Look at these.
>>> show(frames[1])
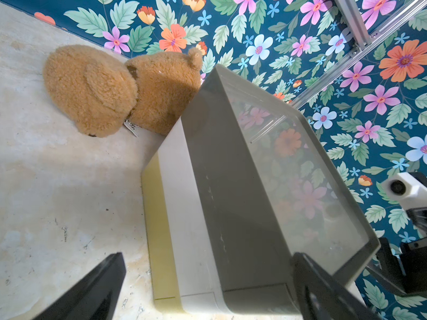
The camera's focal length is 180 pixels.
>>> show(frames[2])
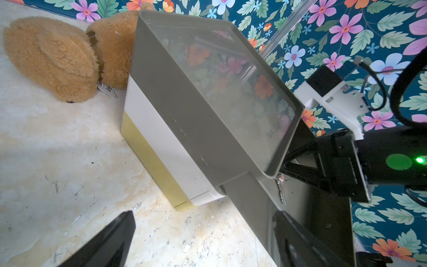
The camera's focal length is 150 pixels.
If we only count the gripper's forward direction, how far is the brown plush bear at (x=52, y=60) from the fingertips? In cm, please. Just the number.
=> 16.6
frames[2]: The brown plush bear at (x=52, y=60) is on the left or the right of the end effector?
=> left
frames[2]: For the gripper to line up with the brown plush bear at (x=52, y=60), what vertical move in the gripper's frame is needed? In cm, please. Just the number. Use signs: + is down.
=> -8.2
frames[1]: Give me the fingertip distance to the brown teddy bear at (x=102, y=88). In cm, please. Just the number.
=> 23.4
